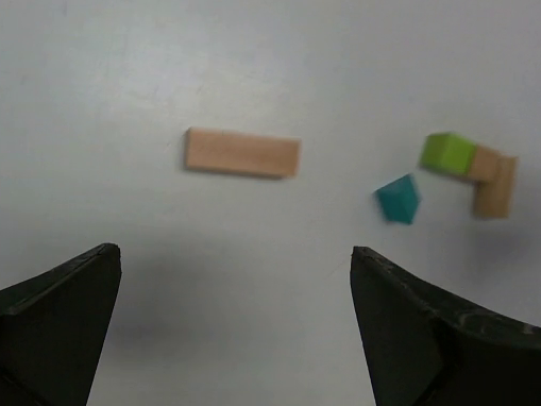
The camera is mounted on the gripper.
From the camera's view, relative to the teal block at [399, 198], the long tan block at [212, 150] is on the left.
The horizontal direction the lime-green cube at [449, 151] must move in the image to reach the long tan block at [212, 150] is left.
